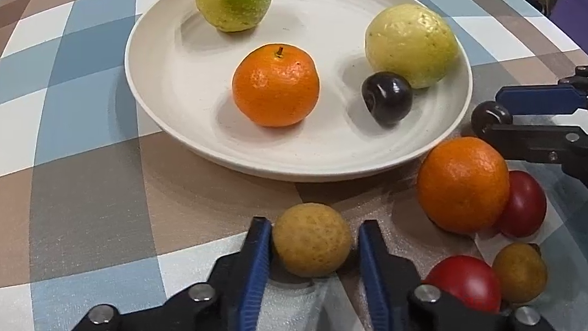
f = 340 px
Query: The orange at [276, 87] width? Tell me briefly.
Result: I'd say 4.5 cm.
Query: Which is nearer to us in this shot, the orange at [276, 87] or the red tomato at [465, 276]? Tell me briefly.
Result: The red tomato is nearer.
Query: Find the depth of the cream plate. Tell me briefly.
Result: It's roughly 20.8 cm from the lens.
